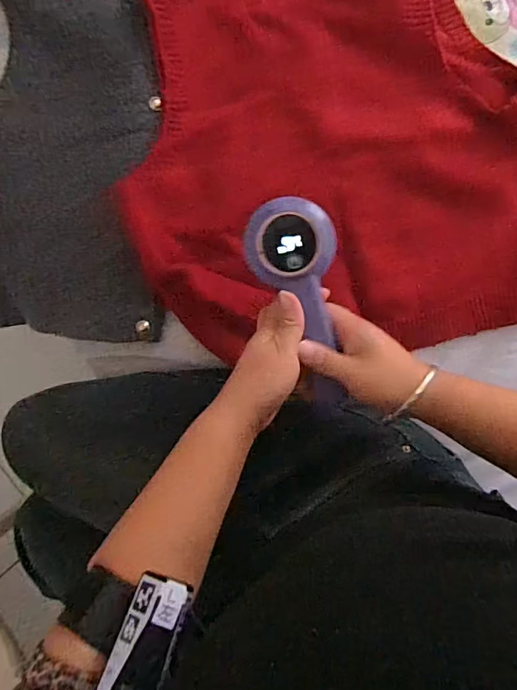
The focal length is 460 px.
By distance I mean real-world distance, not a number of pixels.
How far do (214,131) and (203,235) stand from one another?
0.388 feet

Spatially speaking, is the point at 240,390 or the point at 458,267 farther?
the point at 458,267

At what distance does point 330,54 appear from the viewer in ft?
1.591

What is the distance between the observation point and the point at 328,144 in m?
0.506

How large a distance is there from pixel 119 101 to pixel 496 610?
58.4cm

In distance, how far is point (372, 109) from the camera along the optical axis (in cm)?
49.6

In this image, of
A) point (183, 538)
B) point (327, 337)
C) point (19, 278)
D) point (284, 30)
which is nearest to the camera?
point (183, 538)

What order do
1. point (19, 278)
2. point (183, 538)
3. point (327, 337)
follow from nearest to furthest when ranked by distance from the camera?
point (183, 538), point (327, 337), point (19, 278)

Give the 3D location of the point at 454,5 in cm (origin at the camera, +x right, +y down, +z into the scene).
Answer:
(22.7, -39.3, 49.1)

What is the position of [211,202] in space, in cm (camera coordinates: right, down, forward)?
(-5.3, -16.3, 52.0)

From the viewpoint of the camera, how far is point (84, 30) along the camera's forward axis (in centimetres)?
49.8

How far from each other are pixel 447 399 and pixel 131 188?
392mm

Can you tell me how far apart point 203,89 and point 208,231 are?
0.158m

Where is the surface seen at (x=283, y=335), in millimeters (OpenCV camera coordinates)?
(20, -8, 369)

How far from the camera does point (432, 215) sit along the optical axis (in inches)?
20.11

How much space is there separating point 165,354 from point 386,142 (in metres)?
0.351

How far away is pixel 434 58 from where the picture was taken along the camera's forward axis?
1.608 ft

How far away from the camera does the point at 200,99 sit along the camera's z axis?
50.5 cm

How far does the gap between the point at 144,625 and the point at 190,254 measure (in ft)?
1.175

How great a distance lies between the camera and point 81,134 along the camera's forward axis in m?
0.502

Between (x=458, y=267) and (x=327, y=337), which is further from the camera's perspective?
(x=458, y=267)

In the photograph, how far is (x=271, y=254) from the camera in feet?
1.215

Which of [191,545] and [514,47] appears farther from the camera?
[514,47]
